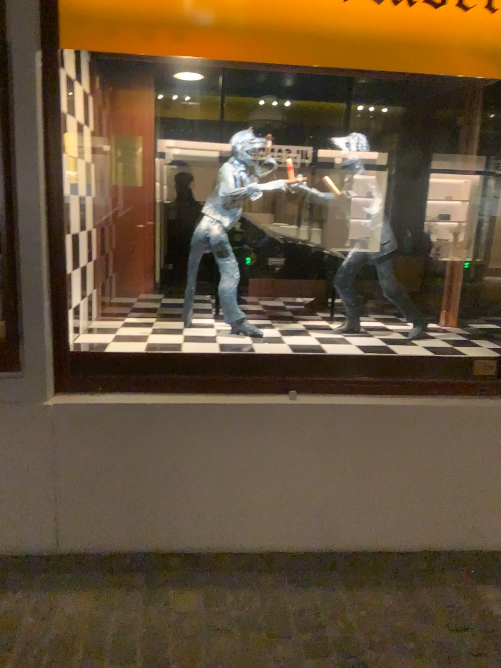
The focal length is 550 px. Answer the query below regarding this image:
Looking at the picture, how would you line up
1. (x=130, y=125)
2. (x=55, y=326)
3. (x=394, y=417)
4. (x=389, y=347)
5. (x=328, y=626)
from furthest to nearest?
(x=130, y=125), (x=389, y=347), (x=394, y=417), (x=55, y=326), (x=328, y=626)

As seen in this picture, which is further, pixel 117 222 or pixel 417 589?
pixel 117 222

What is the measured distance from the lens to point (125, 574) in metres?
2.09

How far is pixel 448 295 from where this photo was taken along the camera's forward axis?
2979 mm

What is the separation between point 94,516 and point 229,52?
1.82 meters

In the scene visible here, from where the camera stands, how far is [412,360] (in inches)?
91.8

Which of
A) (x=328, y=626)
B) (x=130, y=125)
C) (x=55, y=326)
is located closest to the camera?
(x=328, y=626)

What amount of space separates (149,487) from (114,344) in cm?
59

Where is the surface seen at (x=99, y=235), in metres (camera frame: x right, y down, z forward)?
(-0.80, -0.49, 2.95)

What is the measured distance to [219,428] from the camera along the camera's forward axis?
2168 millimetres

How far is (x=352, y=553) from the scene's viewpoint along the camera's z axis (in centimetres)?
231

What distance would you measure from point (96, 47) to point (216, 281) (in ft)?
3.47

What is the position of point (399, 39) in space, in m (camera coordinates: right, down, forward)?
(0.54, -1.05, 2.02)

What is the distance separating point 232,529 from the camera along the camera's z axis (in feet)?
7.46

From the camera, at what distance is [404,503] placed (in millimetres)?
2326

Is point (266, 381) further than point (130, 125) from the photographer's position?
No

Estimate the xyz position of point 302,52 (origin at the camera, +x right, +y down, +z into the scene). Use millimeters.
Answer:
(192, -989, 2000)

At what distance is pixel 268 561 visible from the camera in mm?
2223

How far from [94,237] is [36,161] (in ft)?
3.45

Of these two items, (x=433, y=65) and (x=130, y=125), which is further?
(x=130, y=125)

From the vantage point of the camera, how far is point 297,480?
2252 mm

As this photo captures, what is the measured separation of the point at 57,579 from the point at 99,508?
281mm

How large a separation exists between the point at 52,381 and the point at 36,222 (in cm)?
60
